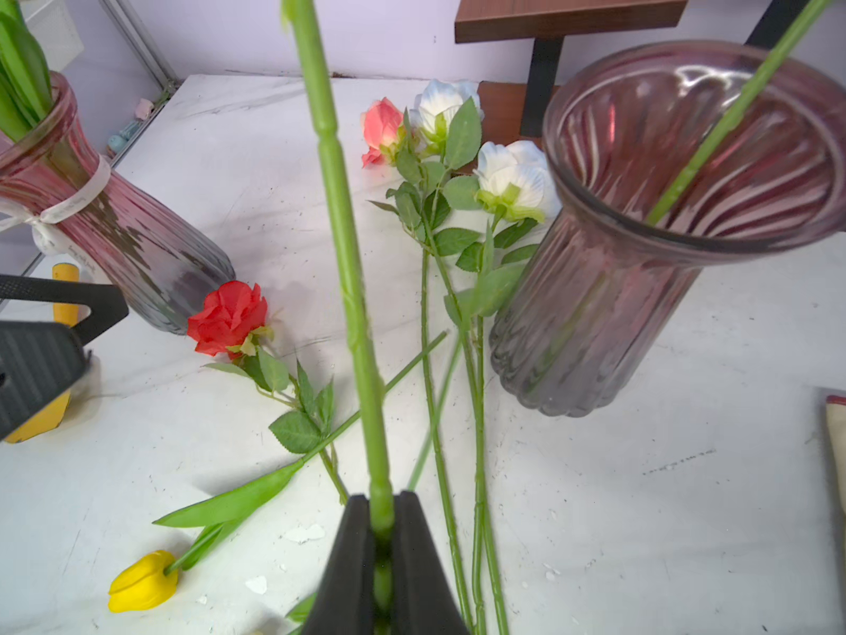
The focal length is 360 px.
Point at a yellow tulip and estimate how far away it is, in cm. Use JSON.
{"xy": [140, 589], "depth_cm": 26.4}
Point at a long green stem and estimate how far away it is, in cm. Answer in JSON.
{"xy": [768, 69], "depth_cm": 12.5}
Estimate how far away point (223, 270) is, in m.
0.376
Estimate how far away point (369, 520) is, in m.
0.082
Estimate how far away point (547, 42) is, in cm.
31.9
